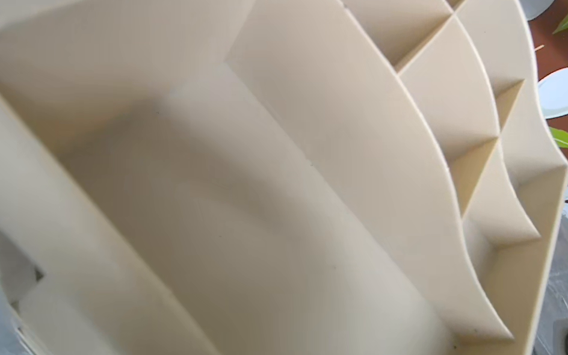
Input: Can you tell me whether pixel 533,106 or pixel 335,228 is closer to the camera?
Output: The nearer one is pixel 335,228.
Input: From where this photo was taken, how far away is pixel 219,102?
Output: Looks like 15.5 centimetres.
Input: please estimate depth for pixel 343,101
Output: Approximately 14.2 centimetres.
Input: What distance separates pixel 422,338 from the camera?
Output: Pixel 422,338 sits about 16.5 centimetres away.
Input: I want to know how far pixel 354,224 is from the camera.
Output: It's 16.6 centimetres away.
